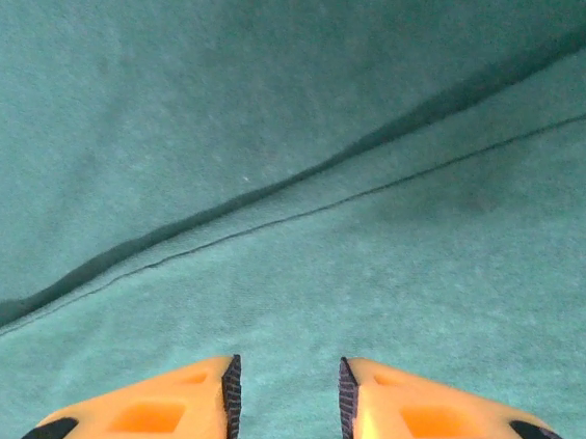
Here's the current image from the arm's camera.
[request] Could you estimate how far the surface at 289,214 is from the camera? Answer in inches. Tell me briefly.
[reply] The surface at 289,214 has a depth from the camera of 4.7 inches.
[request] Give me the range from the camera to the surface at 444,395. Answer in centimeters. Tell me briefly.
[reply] In this image, the depth of the surface at 444,395 is roughly 7.1 centimeters.
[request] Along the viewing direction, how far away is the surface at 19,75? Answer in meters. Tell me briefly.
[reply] Looking through the camera, the surface at 19,75 is about 0.129 meters away.
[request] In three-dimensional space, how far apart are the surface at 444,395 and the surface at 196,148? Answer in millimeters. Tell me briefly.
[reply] The real-world distance between the surface at 444,395 and the surface at 196,148 is approximately 91 millimeters.
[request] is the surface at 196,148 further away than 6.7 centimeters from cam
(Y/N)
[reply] Y
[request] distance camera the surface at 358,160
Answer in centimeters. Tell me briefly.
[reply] The surface at 358,160 sits 10.6 centimeters from the camera.
